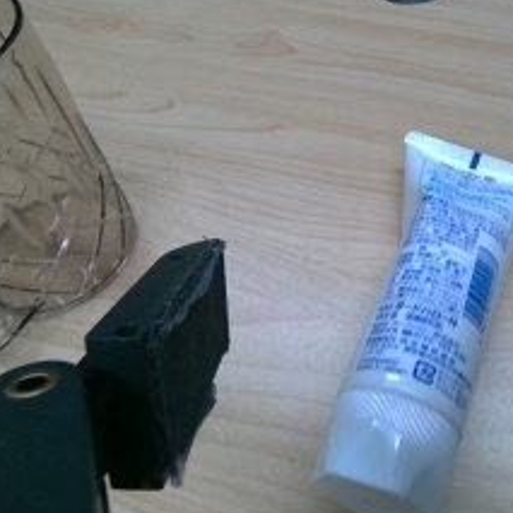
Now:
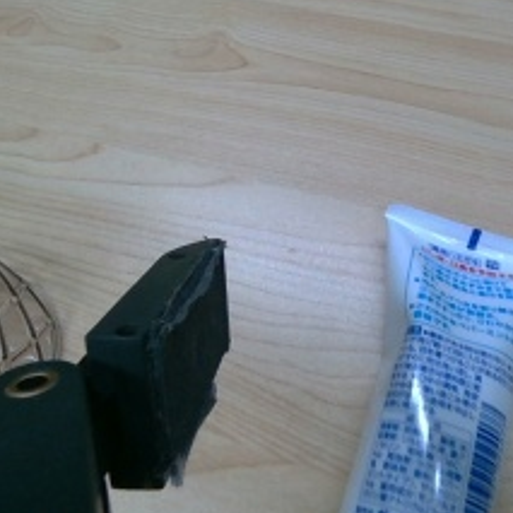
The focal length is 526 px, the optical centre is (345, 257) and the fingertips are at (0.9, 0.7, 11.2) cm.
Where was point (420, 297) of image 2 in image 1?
[428, 203]
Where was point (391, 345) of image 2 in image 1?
[403, 238]
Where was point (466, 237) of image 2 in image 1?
[468, 158]
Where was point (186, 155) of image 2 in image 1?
[243, 110]
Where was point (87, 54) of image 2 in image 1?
[165, 43]
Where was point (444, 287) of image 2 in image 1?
[448, 195]
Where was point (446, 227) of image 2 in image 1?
[453, 151]
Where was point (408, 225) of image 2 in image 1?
[421, 147]
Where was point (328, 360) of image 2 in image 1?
[354, 247]
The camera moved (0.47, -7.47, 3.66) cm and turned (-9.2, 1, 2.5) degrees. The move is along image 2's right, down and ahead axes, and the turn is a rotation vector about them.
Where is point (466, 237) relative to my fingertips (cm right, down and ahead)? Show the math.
Match in image 1: (468, 158)
Lens distortion: small
With the camera's turn undone = (468, 158) rotated by (9.2, -1, -2.5) degrees = (457, 62)
Disparity in y = 62 - 237 = -175 px
Pixels from centre = 62 - 257 = -195 px
Depth = (focal length * move down - pixels from centre * move ahead) / disparity = (526 * (-7.47) - (-195) * 3.66) / (-175) = (-3929.22 - (-713.7)) / (-175) = -3215.52 / (-175) = 18.4 cm
Right of the camera = (x - centre x) * depth / focal length = (466 - 345) * 18.4 / 526 = 4.2 cm
Down from the camera = (y - centre y) * depth / focal length = (237 - 257) * 18.4 / 526 = -0.7 cm
Offset = (right, down, depth) - fingertips = (4.2, -0.7, 18.4) - (0.9, 0.7, 11.2) = (3.3, -1.4, 7.2) cm
Is that point where the fingertips would close? no
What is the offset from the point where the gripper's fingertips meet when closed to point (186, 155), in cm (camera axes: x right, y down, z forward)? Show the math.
Match in image 1: (243, 110)
Lens distortion: small
With the camera's turn undone = (243, 110) rotated by (9.2, -1, -2.5) degrees = (218, 18)
Disparity in y = 18 - 155 = -137 px
Pixels from centre = 18 - 257 = -239 px
Depth = (focal length * move down - pixels from centre * move ahead) / disparity = (526 * (-7.47) - (-239) * 3.66) / (-137) = (-3929.22 - (-874.74)) / (-137) = -3054.48 / (-137) = 22.3 cm
Right of the camera = (x - centre x) * depth / focal length = (186 - 345) * 22.3 / 526 = -6.7 cm
Down from the camera = (y - centre y) * depth / focal length = (155 - 257) * 22.3 / 526 = -4.3 cm
Offset = (right, down, depth) - fingertips = (-6.7, -4.3, 22.3) - (0.9, 0.7, 11.2) = (-7.6, -5.0, 11.1) cm
Is that point where the fingertips would close? no
